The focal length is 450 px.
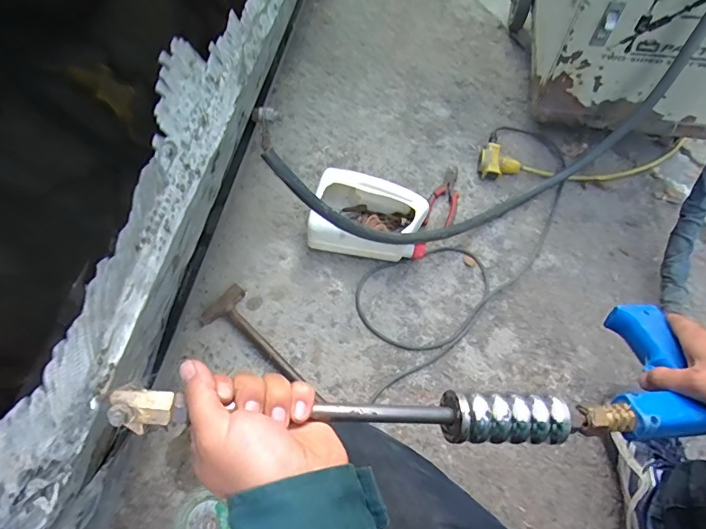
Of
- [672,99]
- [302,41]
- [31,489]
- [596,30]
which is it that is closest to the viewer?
[31,489]

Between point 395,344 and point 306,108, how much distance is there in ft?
2.104

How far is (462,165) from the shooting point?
1030 mm

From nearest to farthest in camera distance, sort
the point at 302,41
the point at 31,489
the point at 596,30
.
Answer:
the point at 31,489 → the point at 596,30 → the point at 302,41

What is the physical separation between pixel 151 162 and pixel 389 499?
0.400m

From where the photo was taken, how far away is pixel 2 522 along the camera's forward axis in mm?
265

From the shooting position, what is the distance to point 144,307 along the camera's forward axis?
380 millimetres

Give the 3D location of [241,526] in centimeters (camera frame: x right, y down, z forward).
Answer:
(-6.3, 15.0, 25.6)

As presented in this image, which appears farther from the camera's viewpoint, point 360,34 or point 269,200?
point 360,34

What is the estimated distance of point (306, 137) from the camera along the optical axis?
1.073 metres

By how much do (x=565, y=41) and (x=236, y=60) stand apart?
66.3 cm

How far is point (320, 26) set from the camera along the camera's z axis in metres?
1.275

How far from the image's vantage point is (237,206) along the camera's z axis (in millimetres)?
959

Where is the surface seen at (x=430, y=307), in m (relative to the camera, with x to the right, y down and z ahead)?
(0.148, 0.084, 0.860)

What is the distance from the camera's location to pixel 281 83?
1.143 m

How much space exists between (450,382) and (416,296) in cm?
17.4

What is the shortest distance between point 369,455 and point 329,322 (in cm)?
35.0

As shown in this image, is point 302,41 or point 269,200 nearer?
point 269,200

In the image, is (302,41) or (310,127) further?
(302,41)

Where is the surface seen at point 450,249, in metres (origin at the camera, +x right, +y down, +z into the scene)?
(0.199, -0.030, 0.919)

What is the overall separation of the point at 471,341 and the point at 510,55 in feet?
2.793

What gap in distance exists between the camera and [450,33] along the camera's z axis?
1.279 meters

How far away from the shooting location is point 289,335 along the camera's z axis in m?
0.829
